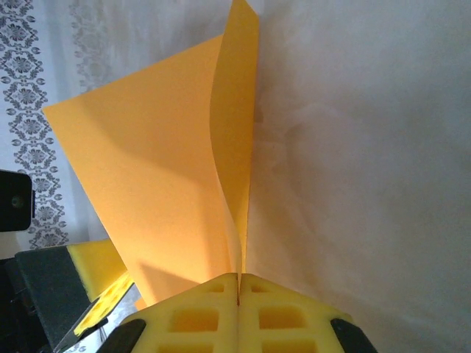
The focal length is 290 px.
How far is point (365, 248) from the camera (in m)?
0.074
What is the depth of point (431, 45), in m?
0.056
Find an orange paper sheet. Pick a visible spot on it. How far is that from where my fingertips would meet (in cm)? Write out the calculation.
Where the fingertips would meet: pixel (237, 288), depth ≈ 9.3 cm
Orange paper sheet: pixel (156, 143), depth ≈ 10.8 cm
Ahead = object depth − fingertip depth = 10.8 − 9.3 = 1.5 cm
Right of the fingertips ≈ -3.0 cm
Down from the fingertips ≈ -4.9 cm
Straight-line distance = √(ahead² + right² + down²) = √(1.5² + (-3.0)² + (-4.9)²) = 5.9 cm
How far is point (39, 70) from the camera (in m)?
0.574
